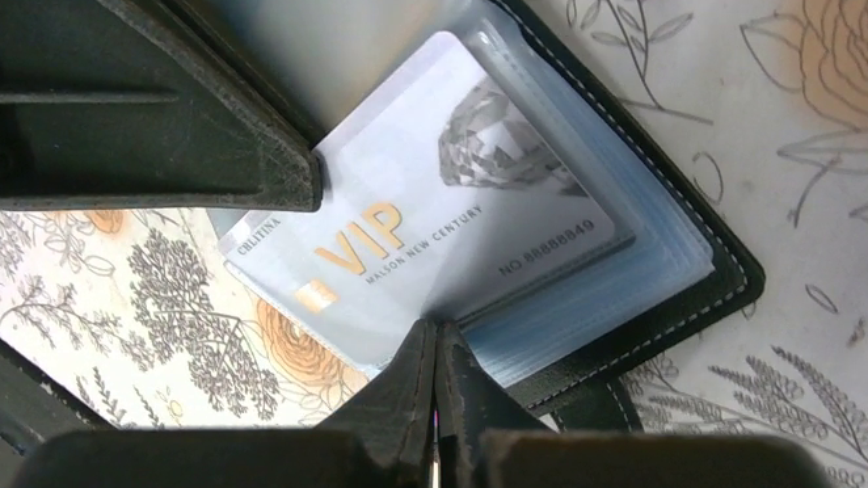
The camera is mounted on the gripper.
The distance between the lens and the white credit card is 138 millimeters.
The real width of the white credit card is roughly 59 millimeters.
